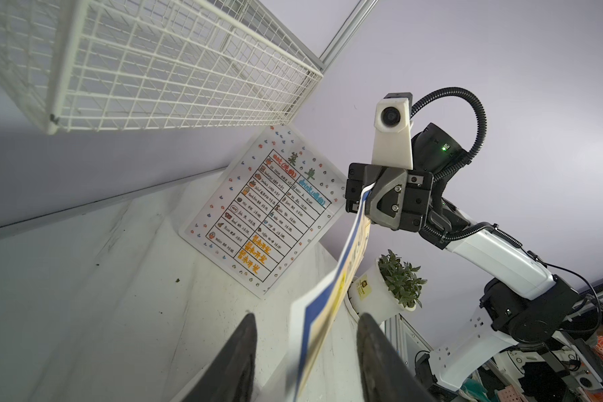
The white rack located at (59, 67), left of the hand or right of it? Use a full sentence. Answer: Measured against the claw, the white rack located at (59, 67) lies left.
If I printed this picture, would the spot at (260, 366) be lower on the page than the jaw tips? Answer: Yes.
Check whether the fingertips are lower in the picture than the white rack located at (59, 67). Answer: Yes.
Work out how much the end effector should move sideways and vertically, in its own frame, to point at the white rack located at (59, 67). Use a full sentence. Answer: In the tool frame, pointing the fingers straight at the white rack located at (59, 67) calls for a shift of 9.7 cm to the left and 9.1 cm up.
